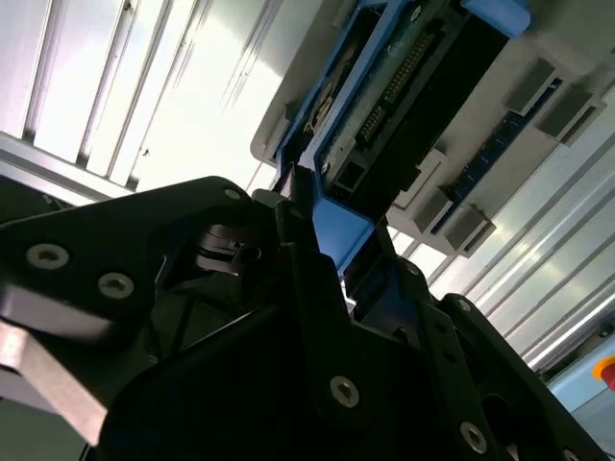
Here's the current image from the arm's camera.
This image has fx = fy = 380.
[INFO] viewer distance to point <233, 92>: 27 centimeters.
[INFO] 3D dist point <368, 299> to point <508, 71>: 23 centimeters.
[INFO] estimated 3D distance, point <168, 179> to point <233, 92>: 9 centimeters.
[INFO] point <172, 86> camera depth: 27 centimeters.
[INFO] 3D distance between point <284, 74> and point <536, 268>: 29 centimeters.
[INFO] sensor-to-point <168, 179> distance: 31 centimeters.
